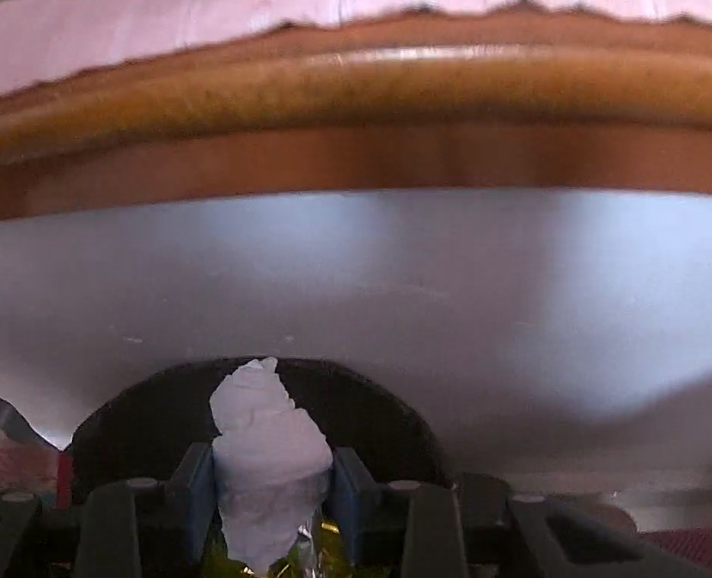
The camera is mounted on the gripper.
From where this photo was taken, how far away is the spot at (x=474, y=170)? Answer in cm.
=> About 17.8 centimetres from the camera.
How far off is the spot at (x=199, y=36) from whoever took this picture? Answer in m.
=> It's roughly 0.137 metres from the lens.
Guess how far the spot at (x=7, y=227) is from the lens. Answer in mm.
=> It's roughly 257 millimetres from the lens.
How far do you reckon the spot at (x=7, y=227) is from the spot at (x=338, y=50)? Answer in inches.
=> Best guess: 8.6 inches.
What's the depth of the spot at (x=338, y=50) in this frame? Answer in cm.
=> About 13.3 centimetres.
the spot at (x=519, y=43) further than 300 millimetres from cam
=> Nope.
